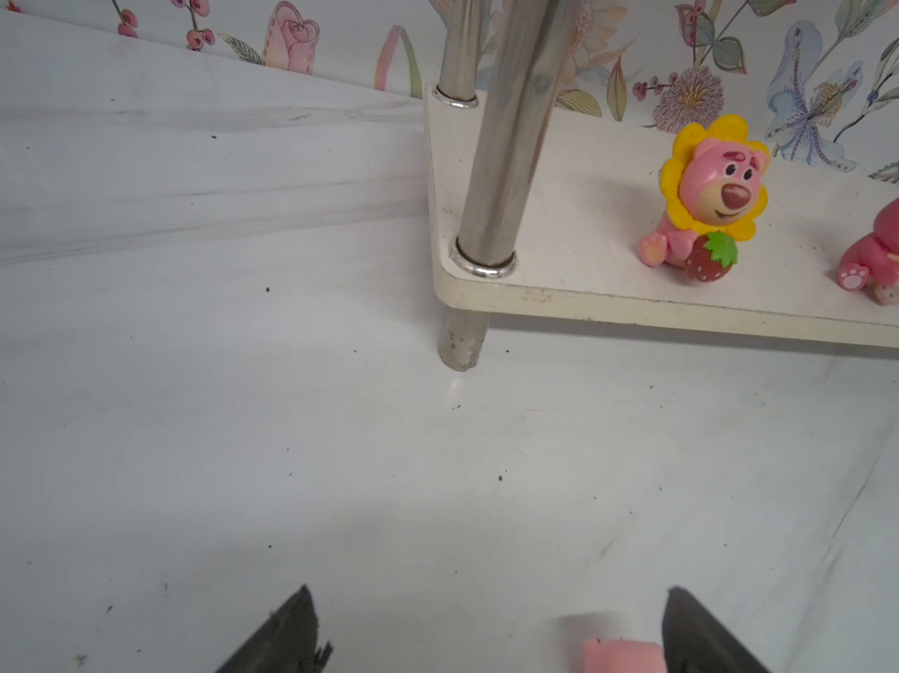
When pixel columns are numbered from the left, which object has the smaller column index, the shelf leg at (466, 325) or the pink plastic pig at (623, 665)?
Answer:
the shelf leg
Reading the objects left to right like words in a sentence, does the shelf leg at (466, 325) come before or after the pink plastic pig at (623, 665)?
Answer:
before
